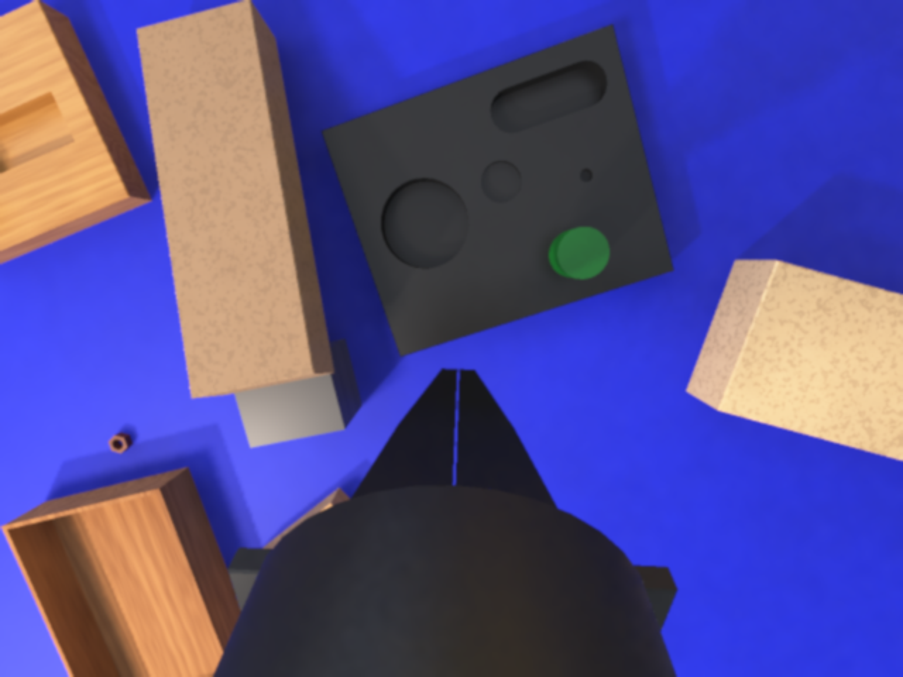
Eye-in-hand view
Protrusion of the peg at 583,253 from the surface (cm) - 2 centimetres
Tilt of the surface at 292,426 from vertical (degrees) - 90°
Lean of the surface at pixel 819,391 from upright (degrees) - 90°
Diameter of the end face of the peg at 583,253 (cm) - 2 centimetres
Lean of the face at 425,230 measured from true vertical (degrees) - 90°
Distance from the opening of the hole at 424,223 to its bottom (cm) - 1 centimetre
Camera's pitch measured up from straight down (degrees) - 10°
